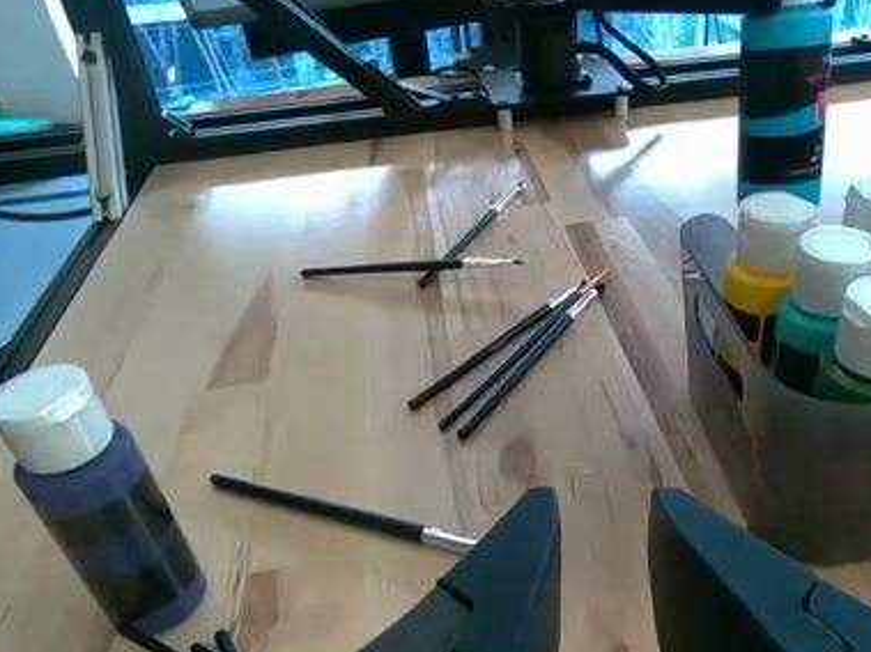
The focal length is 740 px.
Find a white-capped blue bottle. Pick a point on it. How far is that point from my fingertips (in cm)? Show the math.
Where the fingertips would meet: at (614, 512), depth ≈ 10.9 cm
White-capped blue bottle: at (787, 33), depth ≈ 27.6 cm
Ahead = object depth - fingertip depth = 27.6 - 10.9 = 16.7 cm
Right of the fingertips ≈ 8.1 cm
Down from the fingertips ≈ -15.1 cm
Straight-line distance = sqrt(ahead^2 + right^2 + down^2) = sqrt(16.7^2 + 8.1^2 + (-15.1)^2) = 23.9 cm
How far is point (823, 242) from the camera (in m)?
0.26
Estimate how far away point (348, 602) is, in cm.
27.0
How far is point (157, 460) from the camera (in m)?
0.34
